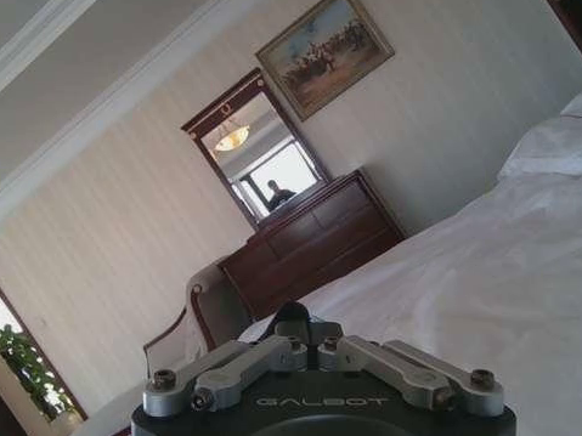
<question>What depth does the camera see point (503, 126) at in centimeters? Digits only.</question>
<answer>321</answer>
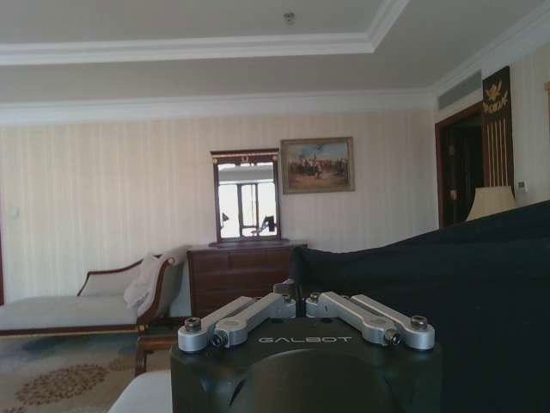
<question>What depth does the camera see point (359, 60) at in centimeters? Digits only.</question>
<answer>295</answer>
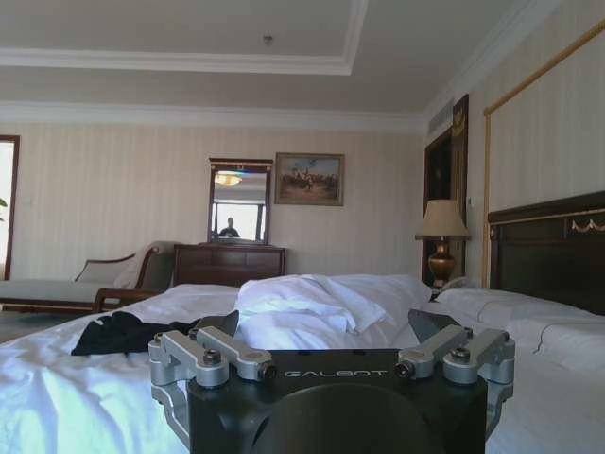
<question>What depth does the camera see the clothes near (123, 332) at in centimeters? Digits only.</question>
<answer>98</answer>
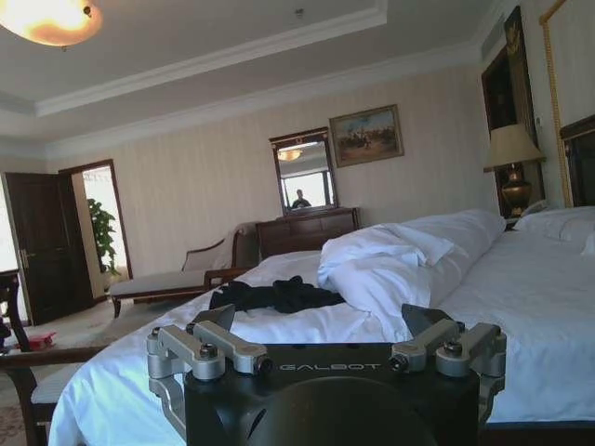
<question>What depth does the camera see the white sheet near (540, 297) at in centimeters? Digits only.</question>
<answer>99</answer>
